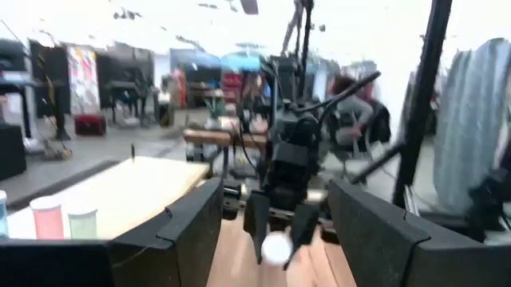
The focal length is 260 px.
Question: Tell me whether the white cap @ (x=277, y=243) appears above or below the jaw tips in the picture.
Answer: below

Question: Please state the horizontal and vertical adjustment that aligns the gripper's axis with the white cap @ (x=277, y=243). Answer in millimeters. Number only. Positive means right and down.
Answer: (8, 112)

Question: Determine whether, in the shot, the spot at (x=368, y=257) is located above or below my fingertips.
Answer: below

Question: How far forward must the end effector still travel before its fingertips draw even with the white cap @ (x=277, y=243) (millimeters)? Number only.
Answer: 97

